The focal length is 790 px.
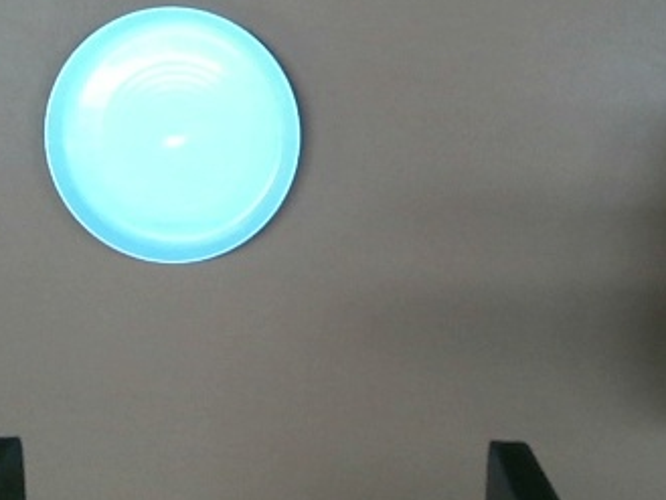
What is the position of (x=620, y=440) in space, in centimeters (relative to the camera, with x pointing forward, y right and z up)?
(62.9, 22.3, -14.7)

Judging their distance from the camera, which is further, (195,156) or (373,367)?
(373,367)

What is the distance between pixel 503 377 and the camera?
617 mm

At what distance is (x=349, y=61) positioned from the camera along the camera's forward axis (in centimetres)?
57.3

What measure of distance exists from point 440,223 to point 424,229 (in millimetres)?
13

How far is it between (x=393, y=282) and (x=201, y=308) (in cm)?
14.7

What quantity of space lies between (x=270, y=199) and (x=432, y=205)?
122 millimetres

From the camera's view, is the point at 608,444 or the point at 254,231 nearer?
the point at 254,231

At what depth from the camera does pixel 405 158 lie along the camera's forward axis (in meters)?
0.59

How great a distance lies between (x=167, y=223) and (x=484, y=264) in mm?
242

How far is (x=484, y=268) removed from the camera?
1.977 ft

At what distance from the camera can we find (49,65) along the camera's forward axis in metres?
0.57

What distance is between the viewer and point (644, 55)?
58.0cm

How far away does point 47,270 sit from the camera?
59.1 centimetres

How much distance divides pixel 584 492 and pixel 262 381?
0.27 meters

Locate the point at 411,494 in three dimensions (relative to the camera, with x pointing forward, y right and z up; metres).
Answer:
(0.630, 0.061, -0.190)

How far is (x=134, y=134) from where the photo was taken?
0.57 meters

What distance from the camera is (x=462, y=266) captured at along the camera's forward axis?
602 millimetres

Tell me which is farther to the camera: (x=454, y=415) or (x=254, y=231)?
(x=454, y=415)

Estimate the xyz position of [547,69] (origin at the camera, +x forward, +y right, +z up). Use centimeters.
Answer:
(58.0, 15.9, 13.4)

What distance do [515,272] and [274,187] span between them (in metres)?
0.19
